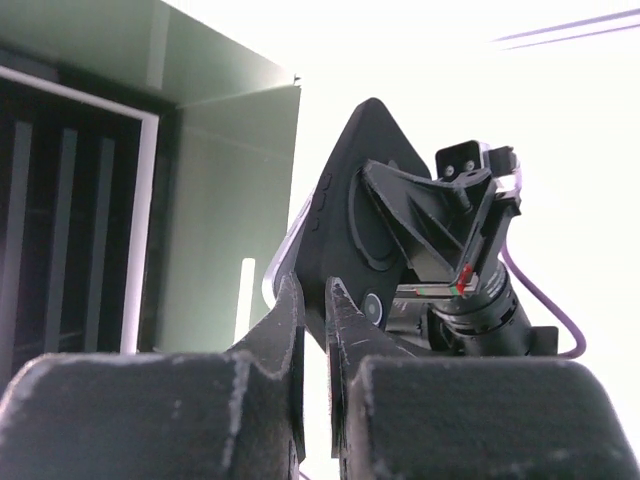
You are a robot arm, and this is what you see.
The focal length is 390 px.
- Depth comparison between the point at [621, 76] and the point at [154, 305]: which is farther? Answer in a sentence.
- Between the point at [621, 76] and the point at [154, 305], the more distant from the lens is the point at [154, 305].
- Going by depth from the camera, is the point at [67, 142] the nearer one relative to the point at [224, 183]? (Y/N)
- N
- Which is the more faraway one, the point at [568, 216] or the point at [203, 127]? Answer in a sentence.
- Of the point at [568, 216] and the point at [203, 127], the camera is farther from the point at [203, 127].
- What's the as-the-crow-flies distance from the point at [224, 183] to the point at [203, 127]? Answer in a sentence.
- Going straight from the point at [224, 183] to the point at [203, 127] covers 0.43 meters.
- What's the depth to the point at [64, 218]? Answer in a sentence.
- The z-distance from the camera to the point at [64, 218] is 2.87 meters.
- Distance from the point at [568, 216] to the point at [154, 305]? Answer in a sentence.
- The vector from the point at [154, 305] to the point at [568, 216] has a length of 2.60 meters.
- Distance between the point at [621, 76] and the point at [67, 142] please
Answer in a sentence.
- The distance of the point at [621, 76] from the point at [67, 142] is about 3.22 meters.
